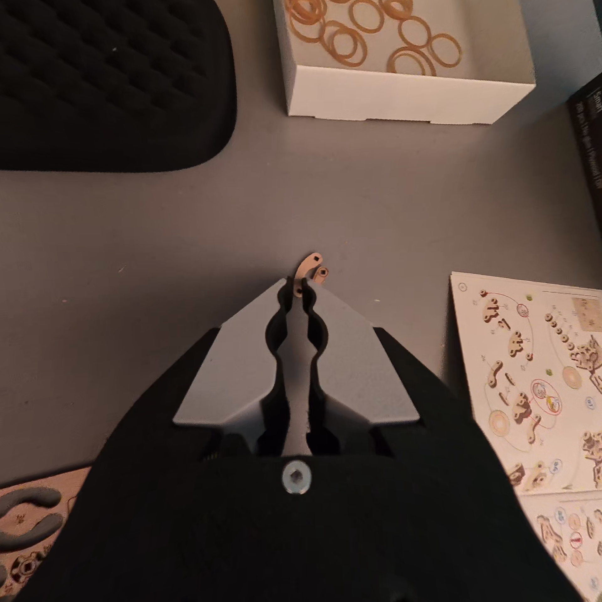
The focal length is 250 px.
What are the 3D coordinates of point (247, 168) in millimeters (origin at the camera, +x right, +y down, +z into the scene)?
(-34, -84, 161)

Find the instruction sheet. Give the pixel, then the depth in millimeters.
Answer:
(527, 374), 169 millimeters

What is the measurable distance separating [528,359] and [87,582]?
231mm

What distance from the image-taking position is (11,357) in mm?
125

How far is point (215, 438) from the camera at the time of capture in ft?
0.20

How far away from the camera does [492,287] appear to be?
184 millimetres

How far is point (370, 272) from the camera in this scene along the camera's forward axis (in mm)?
169

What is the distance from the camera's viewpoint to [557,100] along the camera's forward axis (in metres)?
0.22

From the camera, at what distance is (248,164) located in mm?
162

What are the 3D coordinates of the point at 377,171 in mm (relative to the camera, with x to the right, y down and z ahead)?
(54, -92, 179)

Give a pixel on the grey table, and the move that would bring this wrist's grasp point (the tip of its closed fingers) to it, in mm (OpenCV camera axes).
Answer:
(163,244), offset (-78, -19, -7)

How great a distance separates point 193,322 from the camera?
0.473 ft

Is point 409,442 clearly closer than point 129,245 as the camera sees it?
Yes

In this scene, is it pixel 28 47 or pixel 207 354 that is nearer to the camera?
pixel 207 354

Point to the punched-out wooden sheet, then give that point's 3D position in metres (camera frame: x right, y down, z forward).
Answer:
(29, 521), at (-0.125, 0.102, 0.116)

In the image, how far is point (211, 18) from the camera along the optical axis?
150 millimetres

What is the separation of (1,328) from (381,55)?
296 millimetres

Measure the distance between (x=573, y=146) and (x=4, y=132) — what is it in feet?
1.30

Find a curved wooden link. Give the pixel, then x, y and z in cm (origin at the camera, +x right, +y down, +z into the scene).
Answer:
(306, 270), at (0.3, -1.9, 16.0)

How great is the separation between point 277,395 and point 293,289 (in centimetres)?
6.6

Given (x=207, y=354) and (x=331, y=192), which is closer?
(x=207, y=354)
